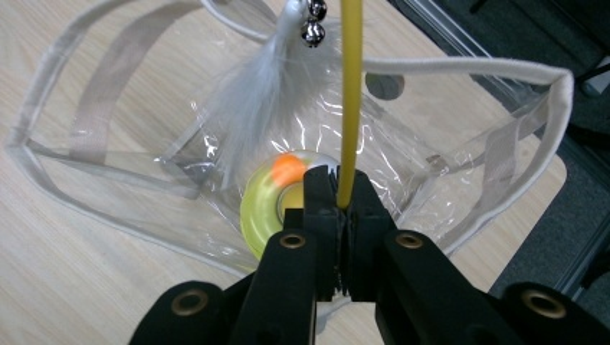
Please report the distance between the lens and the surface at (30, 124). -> Around 21.8 cm.
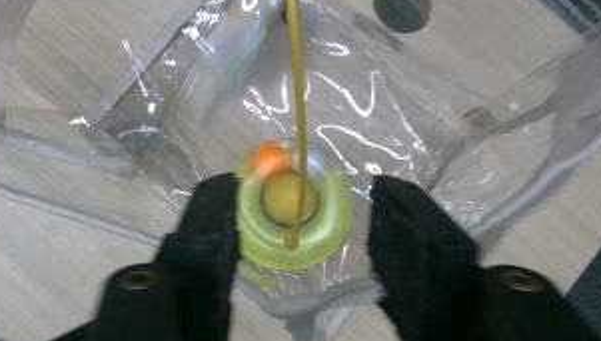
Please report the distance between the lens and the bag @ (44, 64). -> Around 32.5 cm.
